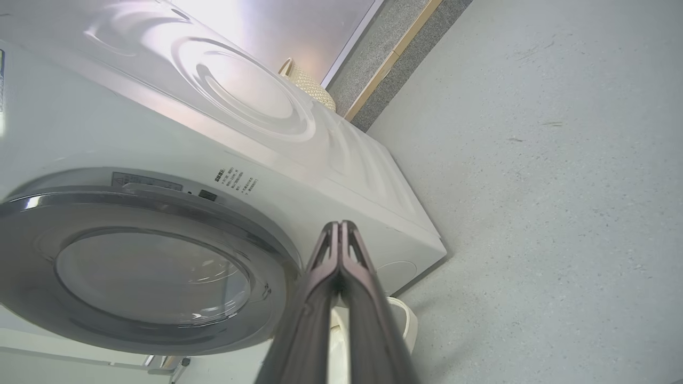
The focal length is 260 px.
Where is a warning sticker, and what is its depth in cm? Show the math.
Position in the image: (231, 177)
Edge pixels: (218, 171), (253, 188)
Size in the image = sqrt((253 - 218)**2 + (188 - 171)**2) = 39 px
True size ~ 4.3 cm
Distance from the camera = focal length * true size / size in the image = 260 * 4.3 / 39 = 28.7 cm
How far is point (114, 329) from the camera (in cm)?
46.1
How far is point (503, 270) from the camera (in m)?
0.421
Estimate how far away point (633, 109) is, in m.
0.353
